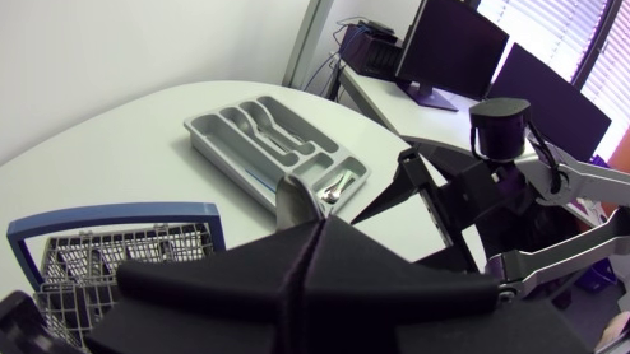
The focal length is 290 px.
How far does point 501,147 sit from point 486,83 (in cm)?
144.4

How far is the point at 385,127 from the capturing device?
1.063 m

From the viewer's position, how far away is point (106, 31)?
46.9cm

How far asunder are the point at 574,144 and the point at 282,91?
1.763 meters

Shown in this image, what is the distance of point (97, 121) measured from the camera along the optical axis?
1.776ft

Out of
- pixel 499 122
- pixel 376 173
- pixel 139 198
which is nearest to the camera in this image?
pixel 499 122

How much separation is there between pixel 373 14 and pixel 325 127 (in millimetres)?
1496

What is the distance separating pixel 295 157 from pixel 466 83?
1.178 meters

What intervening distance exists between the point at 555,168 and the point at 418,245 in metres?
0.385

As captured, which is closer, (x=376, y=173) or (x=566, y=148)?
(x=376, y=173)

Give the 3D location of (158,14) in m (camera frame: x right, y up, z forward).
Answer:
(-0.411, 0.400, 0.576)

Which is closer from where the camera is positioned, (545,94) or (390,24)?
(545,94)

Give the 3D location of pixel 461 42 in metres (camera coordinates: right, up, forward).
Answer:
(0.693, 0.630, 1.140)

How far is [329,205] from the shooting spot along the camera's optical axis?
0.557 m

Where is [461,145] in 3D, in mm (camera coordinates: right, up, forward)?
(607, 121, 1093)

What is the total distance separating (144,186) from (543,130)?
192.3 centimetres

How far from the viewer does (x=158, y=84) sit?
726mm

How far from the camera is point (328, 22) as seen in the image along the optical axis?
1416mm

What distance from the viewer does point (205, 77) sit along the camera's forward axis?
893mm

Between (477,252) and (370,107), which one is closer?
(477,252)

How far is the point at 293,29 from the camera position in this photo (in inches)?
47.39

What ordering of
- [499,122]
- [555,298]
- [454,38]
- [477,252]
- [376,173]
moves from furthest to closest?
1. [555,298]
2. [454,38]
3. [376,173]
4. [477,252]
5. [499,122]

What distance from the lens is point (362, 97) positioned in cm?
124.7
